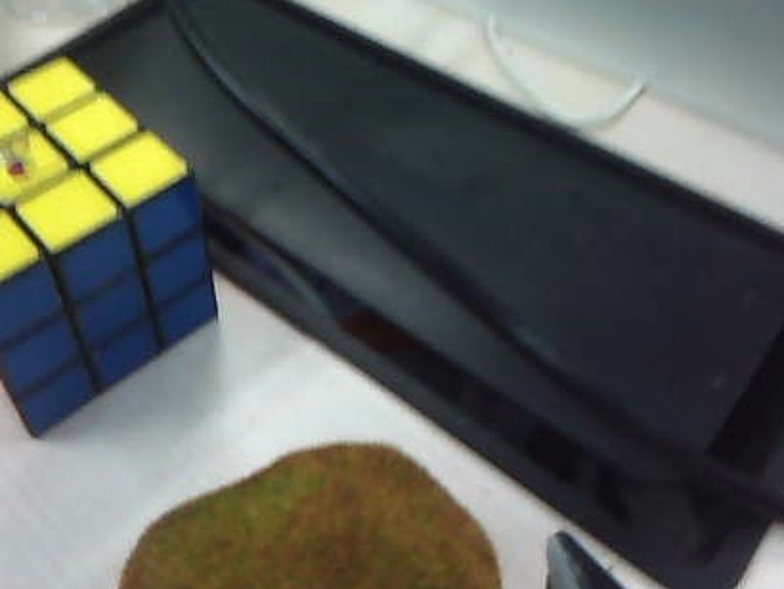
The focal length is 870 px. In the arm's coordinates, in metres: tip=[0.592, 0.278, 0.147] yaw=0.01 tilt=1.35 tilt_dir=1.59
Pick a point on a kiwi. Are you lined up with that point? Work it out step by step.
Kiwi: pixel (314, 563)
Going straight down, the gripper lands: below the image
Gap right in the image ~ 0.011 m
Gap up in the image ~ 0.018 m
Image right, in the arm's axes = (cos(yaw), sin(yaw)) = (cos(0.01), sin(0.01)) = (1.000, 0.010)
Image up, in the arm's axes = (-sin(yaw), cos(yaw)) = (-0.010, 1.000)
Move = gap right * image right + gap up * image up = 0.011 * (1.000, 0.010) + 0.018 * (-0.010, 1.000) = (0.011, 0.018) m
Target = tip + move = (0.592, 0.278) + (0.011, 0.018) = (0.603, 0.296) m
Length of the move = sqrt(0.011**2 + 0.018**2) = 0.021 m
Lined up (within 0.02 m)? 0.021 >= 0.02, so no
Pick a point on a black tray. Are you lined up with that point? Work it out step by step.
Black tray: pixel (505, 247)
Going straight down, the gripper lands: below the image
Gap right in the image ~ 0.064 m
Gap up in the image ~ 0.123 m
Image right, in the arm's axes = (cos(yaw), sin(yaw)) = (cos(0.01), sin(0.01)) = (1.000, 0.010)
Image up, in the arm's axes = (-sin(yaw), cos(yaw)) = (-0.010, 1.000)
Move = gap right * image right + gap up * image up = 0.064 * (1.000, 0.010) + 0.123 * (-0.010, 1.000) = (0.063, 0.124) m
Target = tip + move = (0.592, 0.278) + (0.063, 0.124) = (0.655, 0.402) m
Length of the move = sqrt(0.063**2 + 0.124**2) = 0.139 m
Lined up (within 0.02 m)? 0.139 >= 0.02, so no
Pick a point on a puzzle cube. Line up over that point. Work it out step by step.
Puzzle cube: pixel (48, 238)
Going straight down, the gripper lands: below the image
Gap right in the image ~ -0.044 m
Gap up in the image ~ 0.082 m
Image right, in the arm's axes = (cos(yaw), sin(yaw)) = (cos(0.01), sin(0.01)) = (1.000, 0.010)
Image up, in the arm's axes = (-sin(yaw), cos(yaw)) = (-0.010, 1.000)
Move = gap right * image right + gap up * image up = -0.044 * (1.000, 0.010) + 0.082 * (-0.010, 1.000) = (-0.045, 0.082) m
Target = tip + move = (0.592, 0.278) + (-0.045, 0.082) = (0.547, 0.360) m
Length of the move = sqrt((-0.045)**2 + 0.082**2) = 0.094 m
Already lined up (within 0.02 m)? 0.094 >= 0.02, so no
